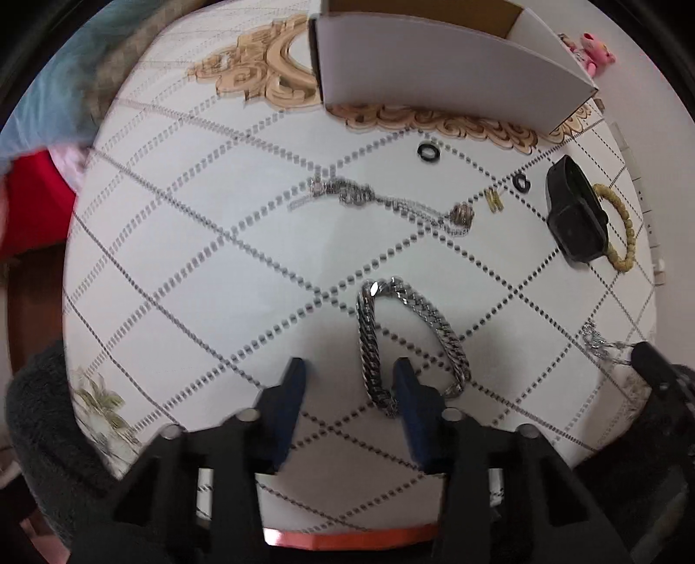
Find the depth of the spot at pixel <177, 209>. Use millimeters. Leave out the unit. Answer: 133
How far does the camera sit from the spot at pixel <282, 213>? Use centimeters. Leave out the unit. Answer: 13.3
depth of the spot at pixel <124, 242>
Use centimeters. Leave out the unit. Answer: 13.1
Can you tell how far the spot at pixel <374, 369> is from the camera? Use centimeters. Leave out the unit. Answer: 12.7
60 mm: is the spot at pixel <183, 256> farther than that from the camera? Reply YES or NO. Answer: YES.
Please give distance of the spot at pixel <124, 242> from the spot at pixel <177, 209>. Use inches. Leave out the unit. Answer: 2.0
